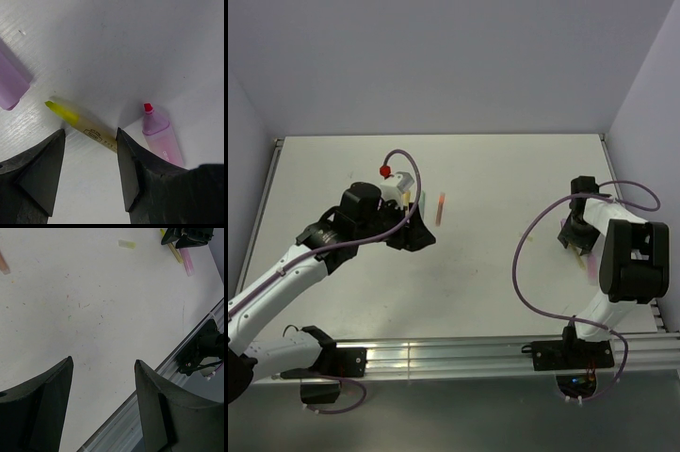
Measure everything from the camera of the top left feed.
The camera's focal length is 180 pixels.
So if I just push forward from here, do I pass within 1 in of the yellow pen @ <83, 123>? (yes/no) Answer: yes
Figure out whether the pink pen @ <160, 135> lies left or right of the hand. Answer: Right, no doubt.
